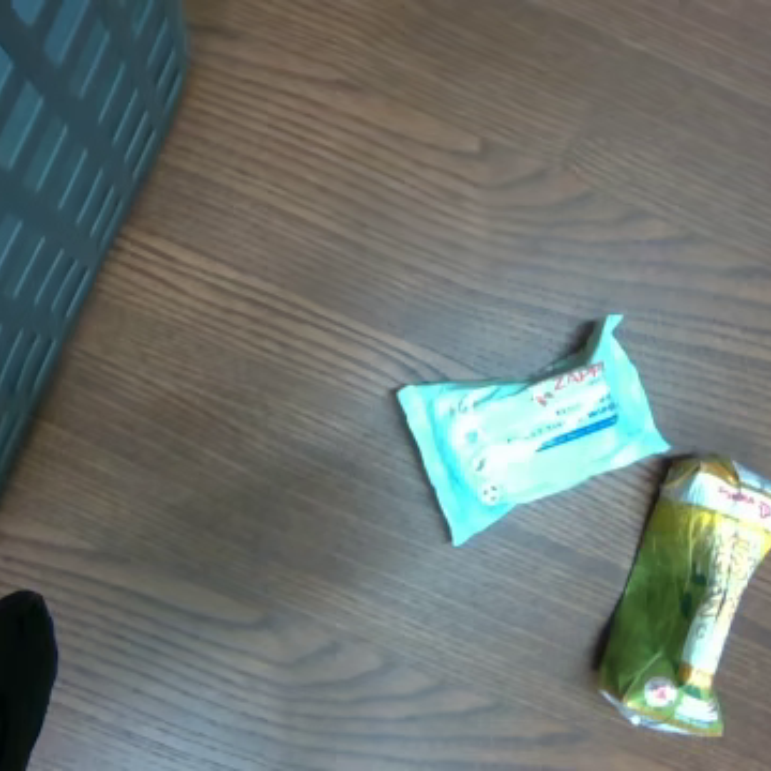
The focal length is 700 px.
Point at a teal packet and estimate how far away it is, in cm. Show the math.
Pixel: (517, 437)
Opposite edges: (427, 468), (641, 387)
Span in pixels = √((641 − 427)² + (468 − 387)²) = 229 px
True span ≈ 12.3 cm
Distance from the camera = focal length × true span ÷ span in pixels = 700 × 12.3 ÷ 229 = 37.6 cm
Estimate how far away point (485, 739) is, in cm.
37.1
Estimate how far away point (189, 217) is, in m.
0.370
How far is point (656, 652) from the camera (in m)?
0.339
